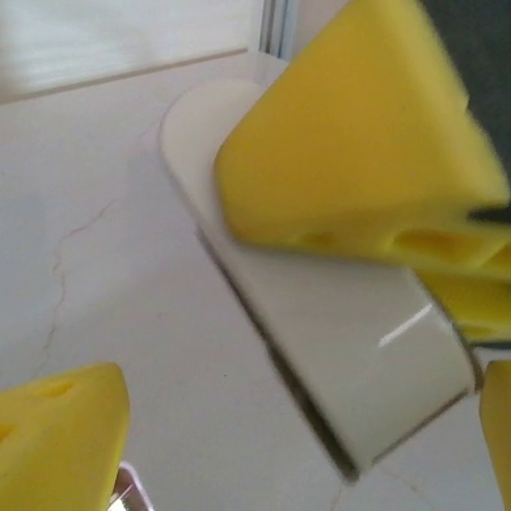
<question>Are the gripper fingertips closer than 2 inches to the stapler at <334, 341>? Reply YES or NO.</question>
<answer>YES</answer>
